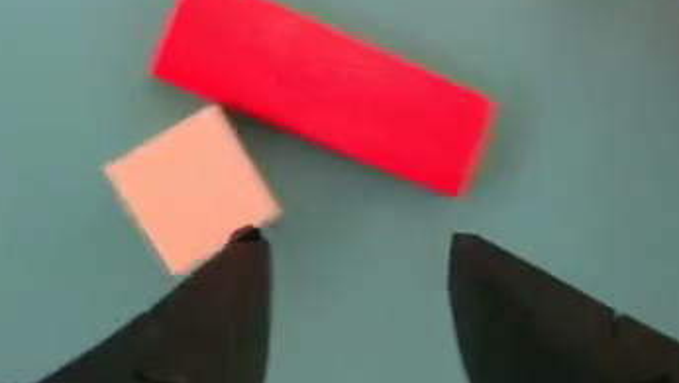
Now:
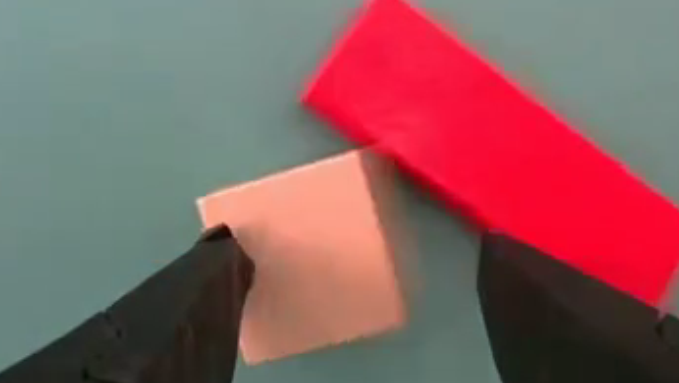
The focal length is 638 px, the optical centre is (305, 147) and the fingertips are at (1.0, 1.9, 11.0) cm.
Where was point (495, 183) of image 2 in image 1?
[325, 110]
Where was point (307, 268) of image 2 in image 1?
[204, 204]
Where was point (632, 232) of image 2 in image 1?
[440, 123]
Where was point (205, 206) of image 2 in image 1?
[113, 173]
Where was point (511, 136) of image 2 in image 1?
[330, 71]
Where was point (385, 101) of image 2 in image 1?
[223, 64]
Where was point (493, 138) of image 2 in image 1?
[316, 75]
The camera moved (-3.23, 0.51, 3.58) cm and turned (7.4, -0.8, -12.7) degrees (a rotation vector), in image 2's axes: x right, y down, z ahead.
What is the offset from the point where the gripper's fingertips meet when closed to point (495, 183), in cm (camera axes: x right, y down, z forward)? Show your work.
In image 1: (325, 110)
Lens distortion: small
Corrected for the turn = (325, 110) rotated by (-7.4, 0.8, 12.7) degrees = (332, 198)
Shift in x = 332 - 495 = -163 px
Pixels from centre = 332 - 305 = 27 px
Depth = (focal length * move right - pixels from centre * move ahead) / shift = (638 * (-3.23) - 27 * 3.58) / (-163) = (-2060.74 - 96.66) / (-163) = -2157.4 / (-163) = 13.2 cm
Right of the camera = (x - centre x) * depth / focal length = (495 - 305) * 13.2 / 638 = 3.9 cm
Down from the camera = (y - centre y) * depth / focal length = (183 - 147) * 13.2 / 638 = 0.7 cm
Offset = (right, down, depth) - fingertips = (3.9, 0.7, 13.2) - (1.0, 1.9, 11.0) = (2.9, -1.2, 2.2) cm
Between the fingers? no
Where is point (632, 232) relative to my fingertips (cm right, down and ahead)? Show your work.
In image 1: (440, 123)
Lens distortion: small
Corrected for the turn = (440, 123) rotated by (-7.4, 0.8, 12.7) degrees = (443, 237)
Shift in x = 443 - 632 = -189 px
Pixels from centre = 443 - 305 = 138 px
Depth = (focal length * move right - pixels from centre * move ahead) / shift = (638 * (-3.23) - 138 * 3.58) / (-189) = (-2060.74 - 494.04) / (-189) = -2554.78 / (-189) = 13.5 cm
Right of the camera = (x - centre x) * depth / focal length = (632 - 305) * 13.5 / 638 = 6.9 cm
Down from the camera = (y - centre y) * depth / focal length = (232 - 147) * 13.5 / 638 = 1.8 cm
Offset = (right, down, depth) - fingertips = (6.9, 1.8, 13.5) - (1.0, 1.9, 11.0) = (5.9, -0.1, 2.5) cm
Between the fingers? no
